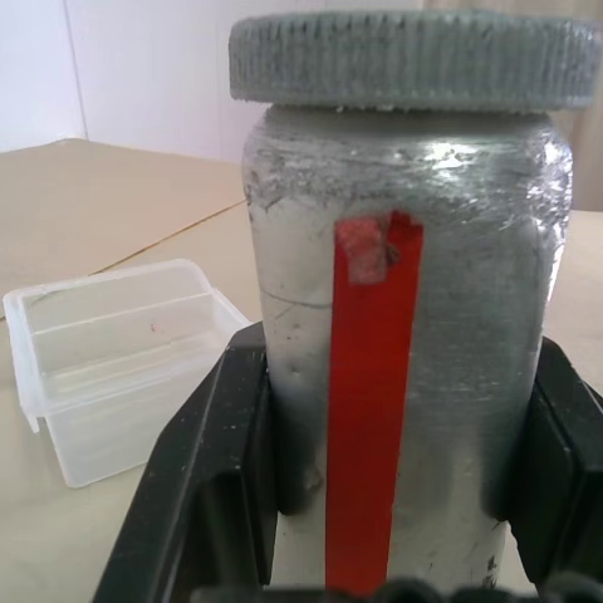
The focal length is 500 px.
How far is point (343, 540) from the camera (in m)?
0.070
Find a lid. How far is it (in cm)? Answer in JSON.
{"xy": [416, 57], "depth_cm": 5.4}
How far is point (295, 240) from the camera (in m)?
0.061
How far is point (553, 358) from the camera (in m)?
0.076
